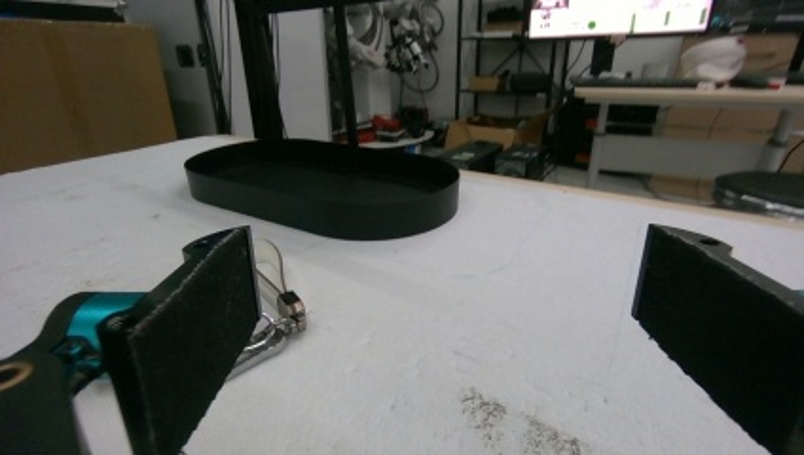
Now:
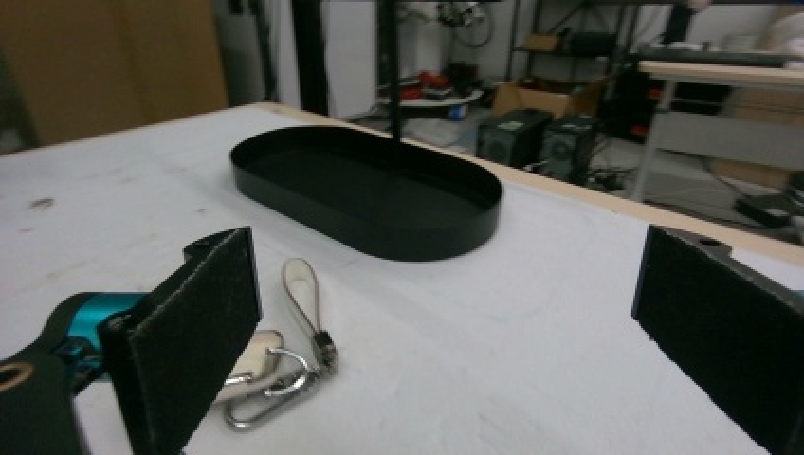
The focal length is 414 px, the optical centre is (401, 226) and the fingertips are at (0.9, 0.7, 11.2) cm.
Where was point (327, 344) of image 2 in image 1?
[295, 302]
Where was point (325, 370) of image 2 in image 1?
[292, 326]
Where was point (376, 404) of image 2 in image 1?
[349, 353]
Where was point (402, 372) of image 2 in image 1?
[374, 325]
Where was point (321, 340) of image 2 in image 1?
[287, 298]
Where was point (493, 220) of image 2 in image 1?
[453, 202]
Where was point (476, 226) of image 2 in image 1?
[438, 202]
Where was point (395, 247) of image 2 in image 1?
[359, 226]
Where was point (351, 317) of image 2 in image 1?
[318, 287]
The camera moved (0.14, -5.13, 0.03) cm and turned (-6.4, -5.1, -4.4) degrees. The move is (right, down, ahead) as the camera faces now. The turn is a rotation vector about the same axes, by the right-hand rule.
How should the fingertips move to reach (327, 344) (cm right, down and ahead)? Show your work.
Match in image 1: (295, 302)
Lens distortion: small
With the camera's turn undone = (295, 302) rotated by (6.4, 5.1, 4.4) degrees = (331, 247)
Shift in y = 247 - 344 = -97 px
Pixels from centre = 247 - 226 = 21 px
Depth = (focal length · move down - pixels from centre · move ahead) / shift = (414 · (-5.13) - 21 · 0.03) / (-97) = (-2123.82 - 0.63) / (-97) = -2124.45 / (-97) = 21.9 cm
Right of the camera = (x - centre x) · depth / focal length = (327 - 401) · 21.9 / 414 = -3.9 cm
Down from the camera = (y - centre y) · depth / focal length = (344 - 226) · 21.9 / 414 = 6.2 cm
From the fingertips = (right, down, depth) - fingertips = (-3.9, 6.2, 21.9) - (0.9, 0.7, 11.2) = (-4.8, 5.5, 10.7) cm
Would the fingertips close on that exact spot? no
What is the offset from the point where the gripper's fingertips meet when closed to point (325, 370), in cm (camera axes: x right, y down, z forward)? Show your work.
Match in image 1: (292, 326)
Lens distortion: small
With the camera's turn undone = (292, 326) rotated by (6.4, 5.1, 4.4) degrees = (327, 270)
Shift in y = 270 - 370 = -100 px
Pixels from centre = 270 - 226 = 44 px
Depth = (focal length · move down - pixels from centre · move ahead) / shift = (414 · (-5.13) - 44 · 0.03) / (-100) = (-2123.82 - 1.32) / (-100) = -2125.14 / (-100) = 21.3 cm
Right of the camera = (x - centre x) · depth / focal length = (325 - 401) · 21.3 / 414 = -3.9 cm
Down from the camera = (y - centre y) · depth / focal length = (370 - 226) · 21.3 / 414 = 7.4 cm
From the fingertips = (right, down, depth) - fingertips = (-3.9, 7.4, 21.3) - (0.9, 0.7, 11.2) = (-4.8, 6.7, 10.1) cm
Would the fingertips close on that exact spot? no
